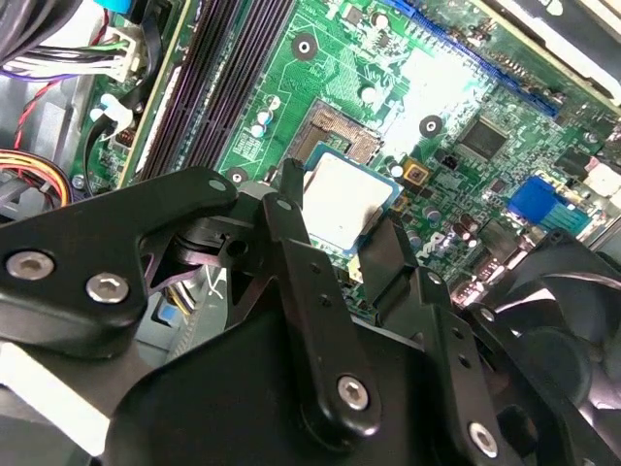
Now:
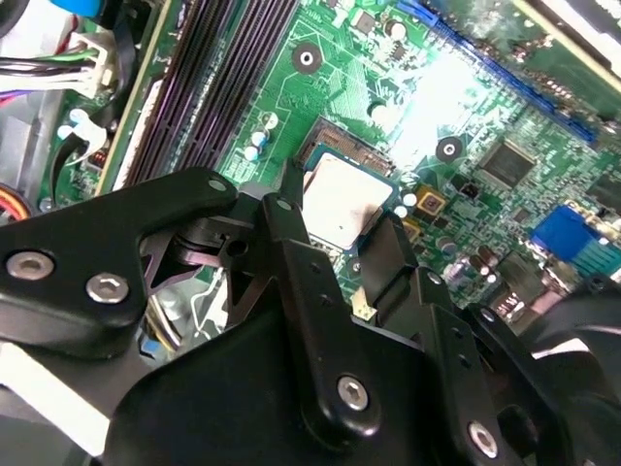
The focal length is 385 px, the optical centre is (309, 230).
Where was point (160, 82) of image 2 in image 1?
[179, 68]
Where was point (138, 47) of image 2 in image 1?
[161, 38]
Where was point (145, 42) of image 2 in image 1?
[166, 33]
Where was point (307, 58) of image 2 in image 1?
[304, 47]
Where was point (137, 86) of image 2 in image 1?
[162, 71]
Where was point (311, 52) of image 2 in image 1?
[308, 42]
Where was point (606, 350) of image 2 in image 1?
[564, 293]
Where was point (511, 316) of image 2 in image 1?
[493, 279]
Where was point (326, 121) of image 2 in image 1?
[322, 102]
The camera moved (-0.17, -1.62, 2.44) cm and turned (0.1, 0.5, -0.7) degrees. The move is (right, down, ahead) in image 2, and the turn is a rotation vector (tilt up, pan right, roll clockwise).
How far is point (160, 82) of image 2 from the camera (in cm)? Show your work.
Match in image 1: (179, 68)
Lens distortion: small
With the camera's turn undone = (179, 68) rotated by (-0.1, -0.5, 0.7) degrees = (177, 67)
Parallax in x = 177 - 160 = 17 px
Pixels from centre = 177 - 309 = -132 px
Depth = (focal length · move right - pixels from centre · move ahead) / parallax = (385 · (-0.17) - (-132) · 2.44) / 17 = (-65.45 - (-322.08)) / 17 = 256.63 / 17 = 15.1 cm
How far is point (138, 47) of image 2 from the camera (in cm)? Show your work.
Match in image 1: (161, 38)
Lens distortion: small
With the camera's turn undone = (161, 38) rotated by (-0.1, -0.5, 0.7) degrees = (160, 36)
Parallax in x = 160 - 138 = 22 px
Pixels from centre = 160 - 309 = -149 px
Depth = (focal length · move right - pixels from centre · move ahead) / parallax = (385 · (-0.17) - (-149) · 2.44) / 22 = (-65.45 - (-363.56)) / 22 = 298.11 / 22 = 13.6 cm
